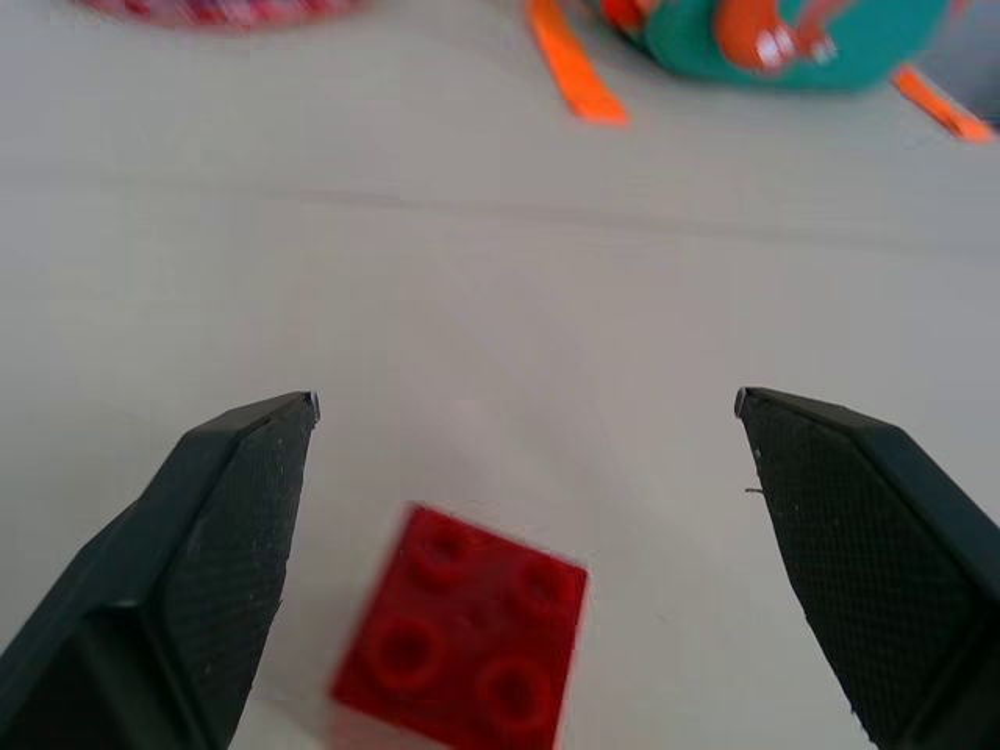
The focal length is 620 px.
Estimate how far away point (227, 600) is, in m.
0.068
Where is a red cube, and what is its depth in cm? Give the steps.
Pixel: (461, 650)
Endpoints: (359, 623), (570, 666)
Apparent span = sqrt((570 - 359)**2 + (666 - 623)**2) = 215 px
Actual span ~ 3.5 cm
Depth = focal length * actual span / apparent span = 620 * 3.5 / 215 = 10.1 cm
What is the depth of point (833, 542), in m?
0.076
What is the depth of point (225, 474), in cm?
6.9
